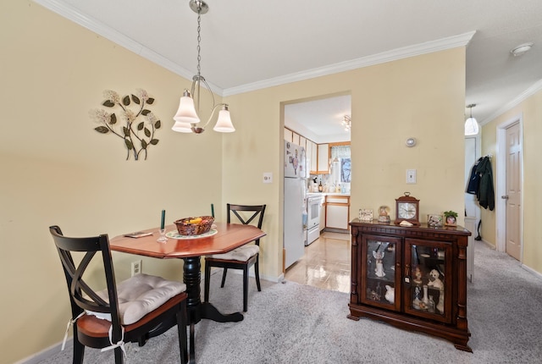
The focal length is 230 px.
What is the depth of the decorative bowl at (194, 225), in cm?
162.4
